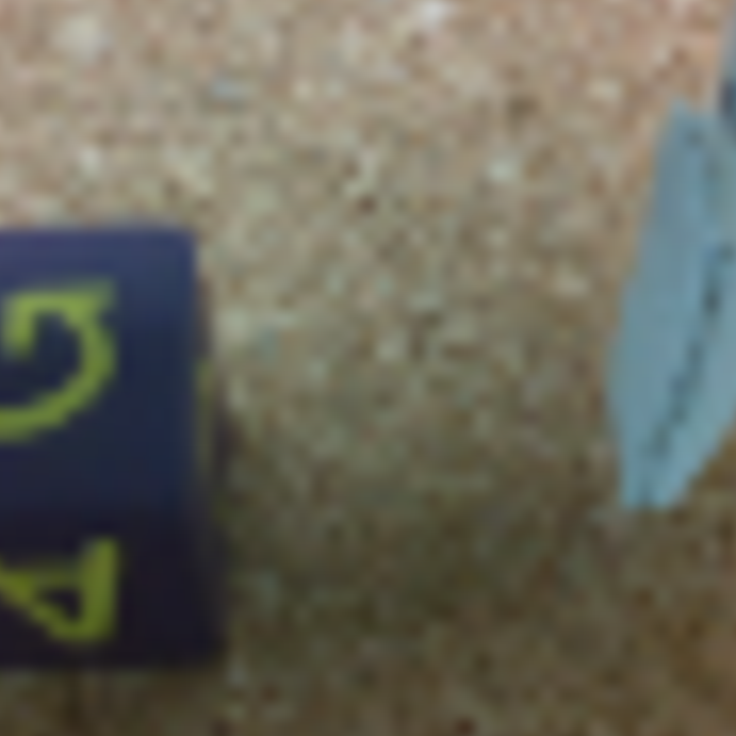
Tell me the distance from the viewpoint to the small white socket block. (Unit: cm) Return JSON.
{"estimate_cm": null}
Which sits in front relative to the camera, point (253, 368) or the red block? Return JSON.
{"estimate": null}
